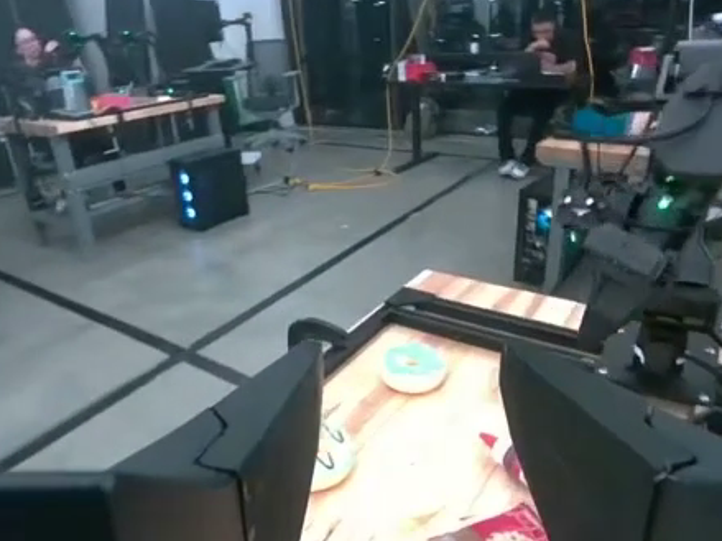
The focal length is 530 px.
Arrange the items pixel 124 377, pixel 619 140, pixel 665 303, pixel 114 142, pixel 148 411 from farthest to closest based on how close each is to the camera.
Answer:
pixel 114 142
pixel 124 377
pixel 148 411
pixel 619 140
pixel 665 303

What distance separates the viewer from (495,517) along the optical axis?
1.571 ft

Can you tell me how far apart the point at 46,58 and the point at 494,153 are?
401.7 centimetres

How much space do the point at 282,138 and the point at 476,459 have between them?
5468 mm

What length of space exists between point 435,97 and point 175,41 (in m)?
2.566

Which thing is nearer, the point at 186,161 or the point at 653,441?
the point at 653,441

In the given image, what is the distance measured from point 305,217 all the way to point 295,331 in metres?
3.412

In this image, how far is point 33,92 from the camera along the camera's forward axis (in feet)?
10.884

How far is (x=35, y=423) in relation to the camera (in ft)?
6.804

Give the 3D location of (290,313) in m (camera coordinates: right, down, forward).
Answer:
(-0.363, 0.220, 2.762)

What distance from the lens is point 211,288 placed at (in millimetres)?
3087

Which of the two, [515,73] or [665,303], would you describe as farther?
[515,73]

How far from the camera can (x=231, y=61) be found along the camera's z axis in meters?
4.594

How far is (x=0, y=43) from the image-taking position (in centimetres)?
436.3

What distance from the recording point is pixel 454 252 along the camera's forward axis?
11.032 feet

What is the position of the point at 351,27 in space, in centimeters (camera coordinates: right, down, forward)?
(-9.6, -242.5, 527.2)

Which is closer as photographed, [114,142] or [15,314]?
[15,314]

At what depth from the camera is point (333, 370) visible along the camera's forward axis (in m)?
0.715

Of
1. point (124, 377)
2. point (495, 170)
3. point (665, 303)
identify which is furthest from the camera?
point (495, 170)

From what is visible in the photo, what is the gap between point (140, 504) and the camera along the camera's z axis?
3.7 centimetres

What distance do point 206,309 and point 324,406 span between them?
2.334 meters

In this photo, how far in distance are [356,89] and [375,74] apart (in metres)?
0.260

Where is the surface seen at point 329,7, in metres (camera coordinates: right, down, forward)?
(-0.309, -2.620, 5.266)
